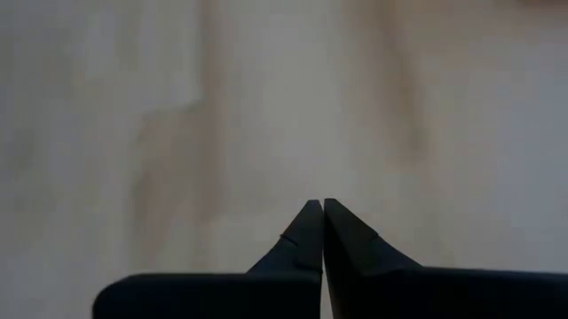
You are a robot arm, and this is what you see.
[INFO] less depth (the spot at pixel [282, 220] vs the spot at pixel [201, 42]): the spot at pixel [282, 220]
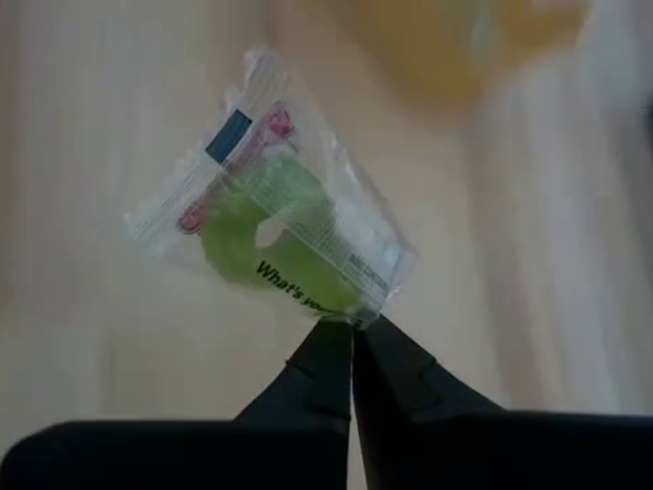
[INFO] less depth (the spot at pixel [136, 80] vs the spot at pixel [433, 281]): the spot at pixel [136, 80]
